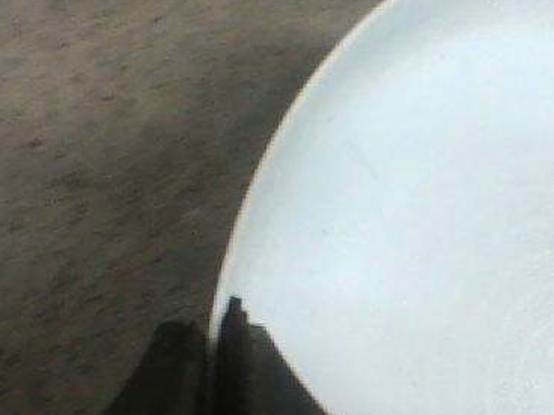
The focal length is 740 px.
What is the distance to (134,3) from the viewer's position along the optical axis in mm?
258

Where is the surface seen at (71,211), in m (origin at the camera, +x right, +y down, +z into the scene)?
(-0.064, 0.001, 0.225)

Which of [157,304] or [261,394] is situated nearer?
[261,394]

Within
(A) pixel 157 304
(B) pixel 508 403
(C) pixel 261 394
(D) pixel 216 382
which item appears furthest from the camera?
(A) pixel 157 304

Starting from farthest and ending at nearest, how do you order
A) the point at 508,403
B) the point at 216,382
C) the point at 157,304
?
the point at 157,304
the point at 508,403
the point at 216,382

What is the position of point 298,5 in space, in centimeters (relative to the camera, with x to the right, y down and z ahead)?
(0.8, -7.8, 28.7)

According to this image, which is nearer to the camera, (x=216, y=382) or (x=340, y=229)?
(x=216, y=382)

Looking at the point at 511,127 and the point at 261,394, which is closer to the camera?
the point at 261,394

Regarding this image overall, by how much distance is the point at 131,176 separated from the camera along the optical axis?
9.34 inches

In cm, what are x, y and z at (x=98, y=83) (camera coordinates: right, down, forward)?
(-6.0, -4.2, 24.3)

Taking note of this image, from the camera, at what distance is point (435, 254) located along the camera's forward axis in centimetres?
16.5

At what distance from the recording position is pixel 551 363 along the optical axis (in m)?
0.174

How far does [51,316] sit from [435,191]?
0.117 metres

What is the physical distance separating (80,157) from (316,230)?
10.8cm

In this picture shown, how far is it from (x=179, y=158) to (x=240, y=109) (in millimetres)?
31

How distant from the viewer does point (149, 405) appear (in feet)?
0.288

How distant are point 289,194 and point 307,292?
0.020 m

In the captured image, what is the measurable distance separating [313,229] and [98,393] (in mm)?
96

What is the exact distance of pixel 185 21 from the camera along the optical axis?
26.4 cm

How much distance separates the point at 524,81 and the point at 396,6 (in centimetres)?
4.1

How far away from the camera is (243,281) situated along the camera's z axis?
14.5 cm

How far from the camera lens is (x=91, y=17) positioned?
0.818 feet

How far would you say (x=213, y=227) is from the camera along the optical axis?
24.3 cm
